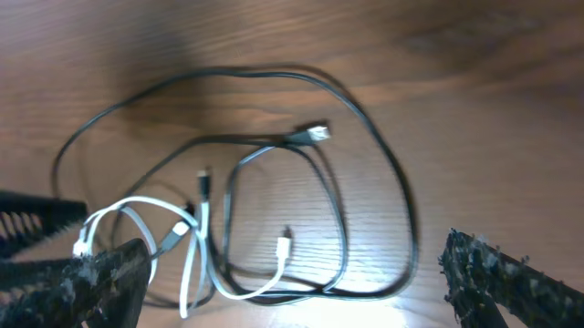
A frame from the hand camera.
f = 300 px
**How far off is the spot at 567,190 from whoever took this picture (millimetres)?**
About 202 millimetres.

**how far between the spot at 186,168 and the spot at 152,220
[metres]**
0.076 metres or so.

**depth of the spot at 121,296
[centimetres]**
Looks like 8.1 centimetres.

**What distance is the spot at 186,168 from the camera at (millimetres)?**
Depth: 311 millimetres.

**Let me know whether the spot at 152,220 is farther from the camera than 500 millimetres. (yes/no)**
no

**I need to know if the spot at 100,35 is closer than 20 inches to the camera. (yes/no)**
yes

